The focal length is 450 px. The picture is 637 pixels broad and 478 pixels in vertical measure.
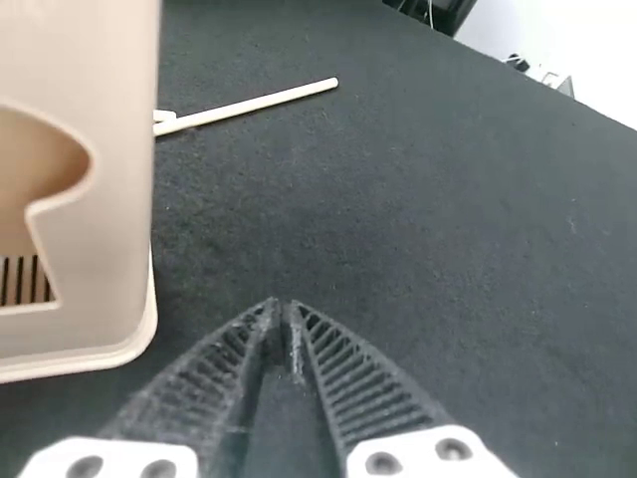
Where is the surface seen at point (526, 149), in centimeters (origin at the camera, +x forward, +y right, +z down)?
(31.7, 14.9, -5.7)

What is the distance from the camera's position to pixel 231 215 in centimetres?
21.8

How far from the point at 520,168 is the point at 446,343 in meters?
0.152

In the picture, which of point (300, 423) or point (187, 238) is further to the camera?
point (187, 238)

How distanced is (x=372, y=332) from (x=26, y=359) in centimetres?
13.5

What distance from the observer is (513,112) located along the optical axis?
0.343 metres

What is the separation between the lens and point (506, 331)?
0.733 ft

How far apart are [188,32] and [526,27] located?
1266 millimetres

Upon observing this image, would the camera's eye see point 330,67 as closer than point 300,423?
No

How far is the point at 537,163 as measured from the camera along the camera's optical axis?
311 millimetres

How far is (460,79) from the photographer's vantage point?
1.148ft

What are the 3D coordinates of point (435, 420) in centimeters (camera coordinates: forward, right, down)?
(8.6, 2.3, 3.6)

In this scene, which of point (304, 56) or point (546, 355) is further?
point (304, 56)

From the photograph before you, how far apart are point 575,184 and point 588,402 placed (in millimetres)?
155

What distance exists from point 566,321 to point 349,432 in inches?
7.80

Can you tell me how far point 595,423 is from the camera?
20.8cm

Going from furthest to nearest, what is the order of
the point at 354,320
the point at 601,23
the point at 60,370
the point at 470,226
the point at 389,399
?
the point at 601,23, the point at 470,226, the point at 354,320, the point at 60,370, the point at 389,399

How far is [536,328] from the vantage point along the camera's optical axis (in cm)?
23.0

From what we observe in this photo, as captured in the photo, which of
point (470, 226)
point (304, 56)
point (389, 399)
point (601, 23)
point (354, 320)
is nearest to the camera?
point (389, 399)

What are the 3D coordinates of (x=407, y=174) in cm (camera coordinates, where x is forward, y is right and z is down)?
(26.8, 5.6, -3.4)

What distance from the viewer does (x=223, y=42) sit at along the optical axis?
29.2 centimetres

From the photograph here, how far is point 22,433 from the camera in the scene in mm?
148

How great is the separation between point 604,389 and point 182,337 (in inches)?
7.92
